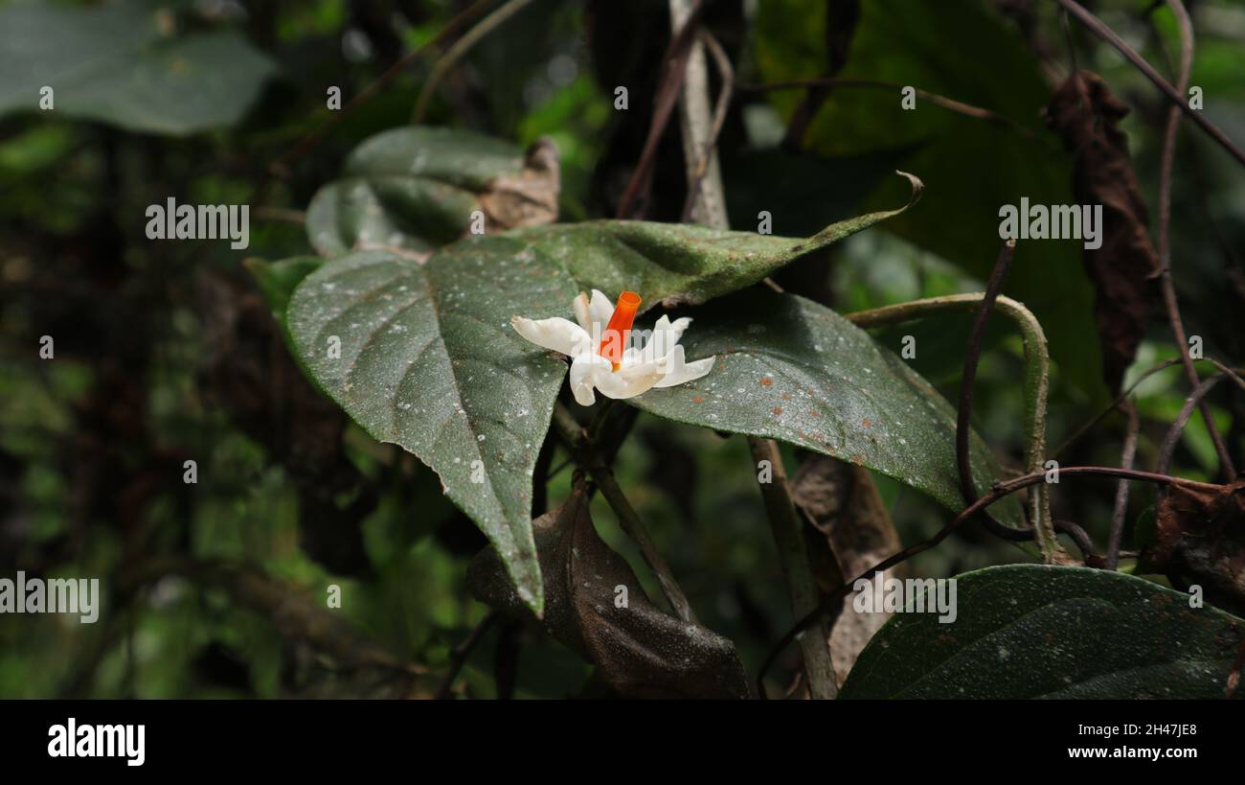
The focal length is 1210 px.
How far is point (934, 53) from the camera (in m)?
0.280
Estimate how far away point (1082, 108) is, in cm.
21.7
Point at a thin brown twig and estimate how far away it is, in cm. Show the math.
Position in the image: (951, 526)
Edges: (758, 676), (1216, 485)
Apparent size = sqrt((1216 - 758)^2 + (676 - 485)^2) = 496 px
True size: about 6.8 cm
Distance = focal length * true size / apparent size = 1210 * 6.8 / 496 = 16.6 cm
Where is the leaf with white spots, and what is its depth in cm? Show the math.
Position in the image: (684, 254)
Edges: (511, 236), (916, 202)
Apparent size = sqrt((916 - 511)^2 + (236 - 202)^2) = 406 px
True size: about 5.8 cm
Distance = focal length * true size / apparent size = 1210 * 5.8 / 406 = 17.3 cm
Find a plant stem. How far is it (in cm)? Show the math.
Position in the image: (1029, 390)
Edges: (946, 295), (1066, 555)
Apparent size = sqrt((1066 - 946)^2 + (555 - 295)^2) = 286 px
True size: about 4.1 cm
Distance = focal length * true size / apparent size = 1210 * 4.1 / 286 = 17.3 cm
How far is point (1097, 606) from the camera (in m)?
0.156
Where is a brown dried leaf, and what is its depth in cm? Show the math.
Position in the image: (1120, 216)
Edges: (1083, 71), (1119, 387)
Apparent size = sqrt((1119 - 1083)^2 + (387 - 71)^2) = 318 px
True size: about 5.5 cm
Distance = focal length * true size / apparent size = 1210 * 5.5 / 318 = 20.9 cm
